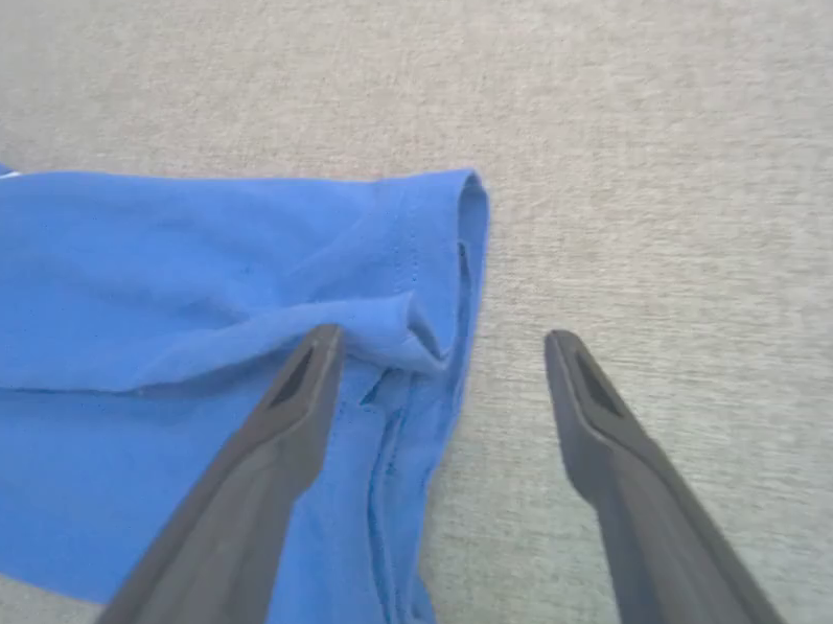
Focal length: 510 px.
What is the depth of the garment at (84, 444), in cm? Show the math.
True size ≈ 13.2 cm
Opposite edges: (66, 594), (119, 176)
Size in the image = √((119 - 66)² + (594 - 176)²) = 421 px
Depth = focal length · true size / size in the image = 510 · 13.2 / 421 = 16.0 cm
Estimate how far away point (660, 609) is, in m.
0.06
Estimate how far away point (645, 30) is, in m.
0.18
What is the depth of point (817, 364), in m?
0.13
